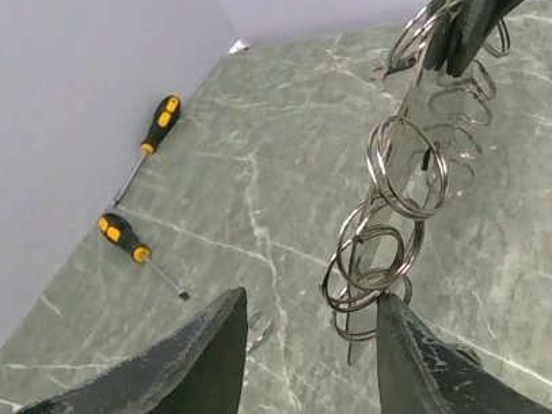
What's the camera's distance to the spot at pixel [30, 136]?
around 28 in

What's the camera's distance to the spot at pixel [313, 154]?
around 26 in

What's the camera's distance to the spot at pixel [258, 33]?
around 38 in

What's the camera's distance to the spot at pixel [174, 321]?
around 23 in

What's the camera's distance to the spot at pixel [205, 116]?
around 33 in

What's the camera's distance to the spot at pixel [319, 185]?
around 24 in

